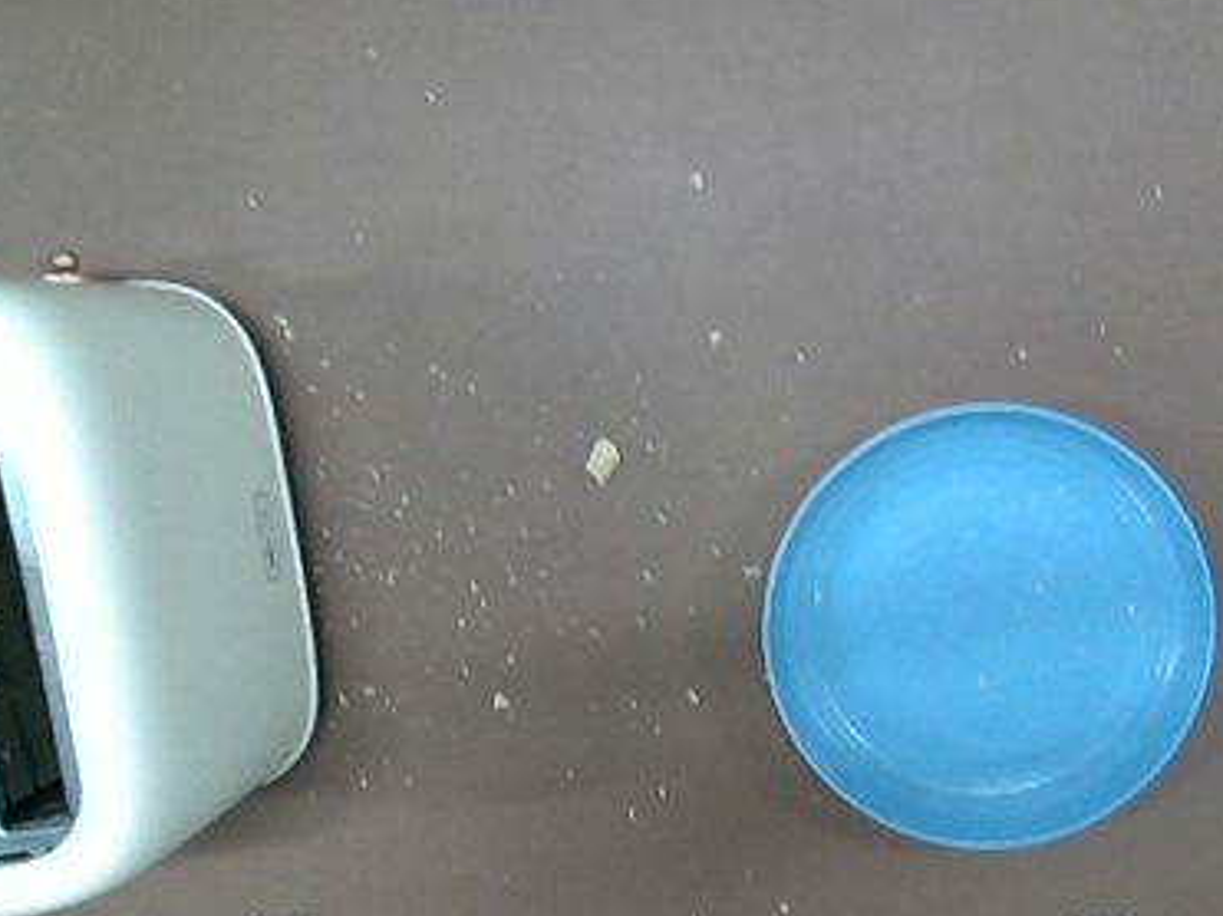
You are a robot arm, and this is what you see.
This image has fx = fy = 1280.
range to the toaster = 42.3 cm
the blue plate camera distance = 57.8 cm
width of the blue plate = 19.9 cm
